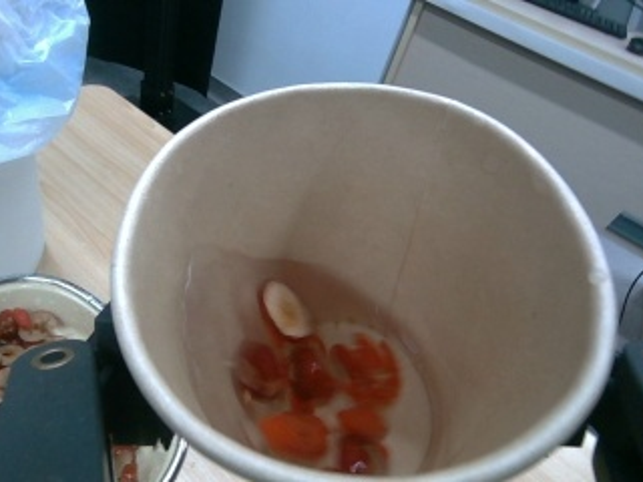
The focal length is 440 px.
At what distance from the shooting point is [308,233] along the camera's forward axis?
5.61 inches

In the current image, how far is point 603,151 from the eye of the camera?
120.6 cm

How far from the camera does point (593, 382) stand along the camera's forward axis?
0.209 feet

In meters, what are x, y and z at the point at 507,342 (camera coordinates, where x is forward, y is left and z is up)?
(0.095, -0.039, -0.021)

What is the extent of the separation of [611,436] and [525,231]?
39mm

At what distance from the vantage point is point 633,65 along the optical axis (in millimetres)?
1094

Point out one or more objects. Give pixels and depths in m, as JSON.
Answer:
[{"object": "cup", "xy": [473, 201], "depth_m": 0.105}]

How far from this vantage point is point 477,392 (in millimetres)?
105

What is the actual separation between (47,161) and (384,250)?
46.4cm

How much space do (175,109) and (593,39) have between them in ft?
4.460

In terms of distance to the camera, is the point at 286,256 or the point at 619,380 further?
the point at 286,256

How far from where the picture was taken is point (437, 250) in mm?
126

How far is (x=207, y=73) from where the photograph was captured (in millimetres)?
1535

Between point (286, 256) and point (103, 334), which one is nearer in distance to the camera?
point (103, 334)

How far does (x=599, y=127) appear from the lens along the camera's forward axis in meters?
1.187

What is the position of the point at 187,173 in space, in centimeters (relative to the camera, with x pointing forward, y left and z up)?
(9.0, 2.8, 1.4)

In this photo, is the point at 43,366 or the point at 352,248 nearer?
the point at 43,366

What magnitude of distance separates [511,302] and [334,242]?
0.063m
